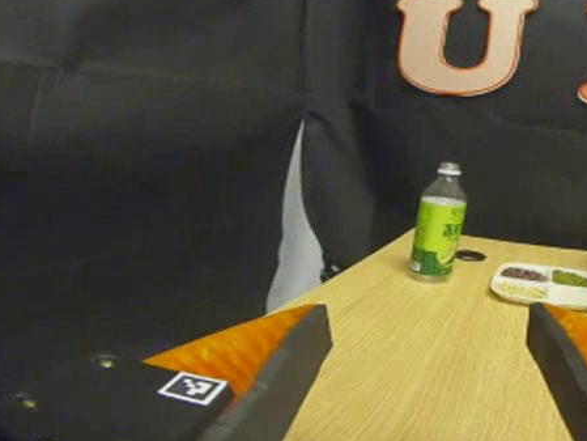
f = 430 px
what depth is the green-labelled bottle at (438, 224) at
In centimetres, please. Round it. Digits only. 54
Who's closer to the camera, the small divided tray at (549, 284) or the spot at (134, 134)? small divided tray at (549, 284)
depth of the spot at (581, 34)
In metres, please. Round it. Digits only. 0.63
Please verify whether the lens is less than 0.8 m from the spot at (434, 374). yep
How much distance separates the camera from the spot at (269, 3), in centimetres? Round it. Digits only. 90
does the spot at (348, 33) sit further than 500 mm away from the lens yep
